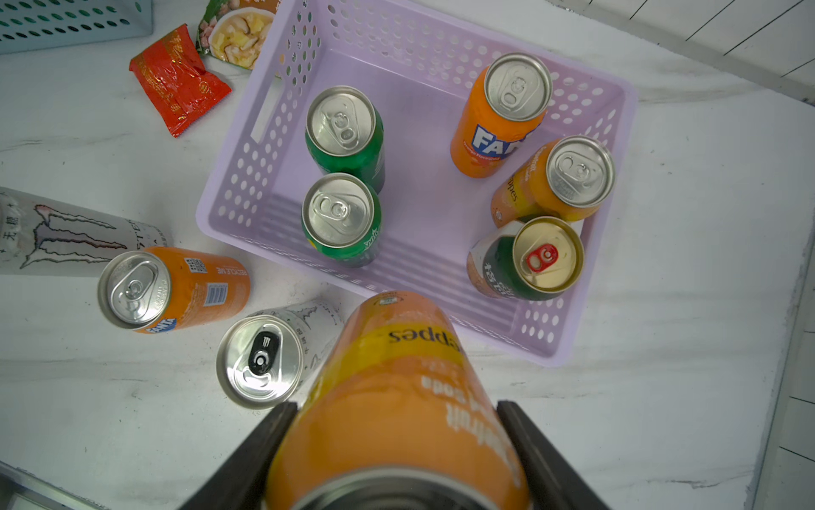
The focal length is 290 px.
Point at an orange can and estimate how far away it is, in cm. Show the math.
Location: (510, 94)
Opposite edges: (466, 102), (534, 129)
Apparent span = √((534 − 466)² + (129 − 102)²) = 73 px
True span ≈ 5.9 cm
Distance = focal length × true span ÷ apparent span = 290 × 5.9 ÷ 73 = 23.4 cm
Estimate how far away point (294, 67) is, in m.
0.300
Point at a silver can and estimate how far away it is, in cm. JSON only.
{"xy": [276, 346], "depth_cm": 18.0}
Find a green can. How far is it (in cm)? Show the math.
Location: (344, 126)
Opposite edges: (306, 141), (383, 138)
Apparent span = √((383 − 306)² + (141 − 138)²) = 77 px
True span ≈ 6.1 cm
Distance = focal length × true span ÷ apparent span = 290 × 6.1 ÷ 77 = 23.0 cm
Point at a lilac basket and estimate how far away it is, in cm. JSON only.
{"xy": [392, 48], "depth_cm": 31.5}
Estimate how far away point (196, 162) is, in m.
0.337
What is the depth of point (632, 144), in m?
0.348
